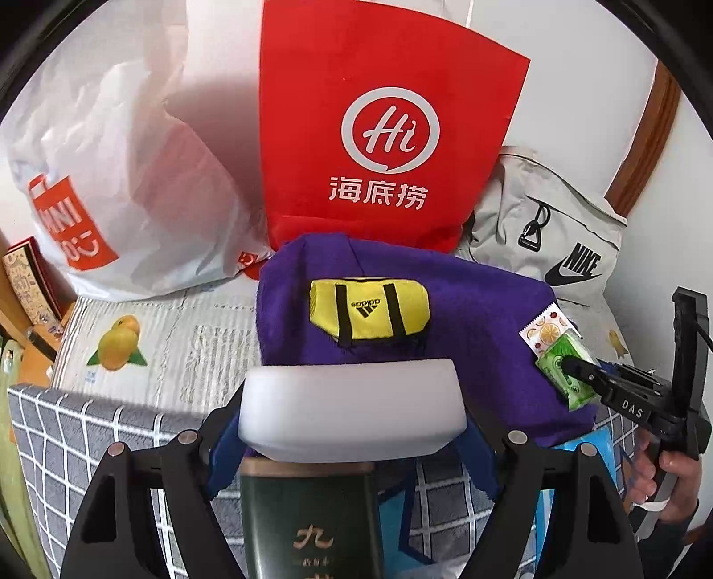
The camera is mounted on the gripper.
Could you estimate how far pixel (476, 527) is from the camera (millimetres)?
161 millimetres
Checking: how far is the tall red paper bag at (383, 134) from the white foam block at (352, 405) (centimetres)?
21.3 centimetres
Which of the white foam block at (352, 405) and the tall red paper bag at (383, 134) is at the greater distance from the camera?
the tall red paper bag
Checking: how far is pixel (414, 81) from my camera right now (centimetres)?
15.7 centimetres
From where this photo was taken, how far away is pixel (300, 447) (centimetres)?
8.2 centimetres
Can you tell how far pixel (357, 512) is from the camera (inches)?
4.8 inches
